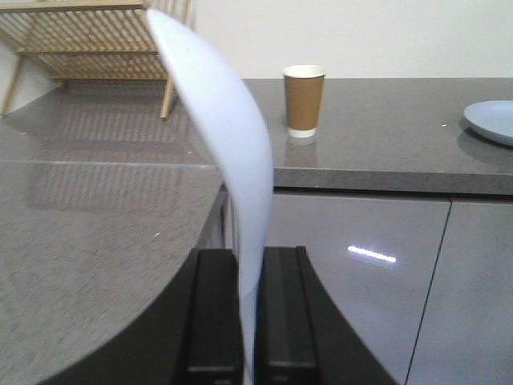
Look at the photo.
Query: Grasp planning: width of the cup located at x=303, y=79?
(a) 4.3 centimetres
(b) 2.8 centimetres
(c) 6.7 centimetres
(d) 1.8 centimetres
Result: c
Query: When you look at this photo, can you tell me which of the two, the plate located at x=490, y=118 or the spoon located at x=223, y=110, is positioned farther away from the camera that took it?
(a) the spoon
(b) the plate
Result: b
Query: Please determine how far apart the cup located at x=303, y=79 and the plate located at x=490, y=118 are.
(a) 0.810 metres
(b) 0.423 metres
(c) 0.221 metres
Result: b
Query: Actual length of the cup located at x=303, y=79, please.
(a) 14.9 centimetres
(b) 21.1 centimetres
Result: a
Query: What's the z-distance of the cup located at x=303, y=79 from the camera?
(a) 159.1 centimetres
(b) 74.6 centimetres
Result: b
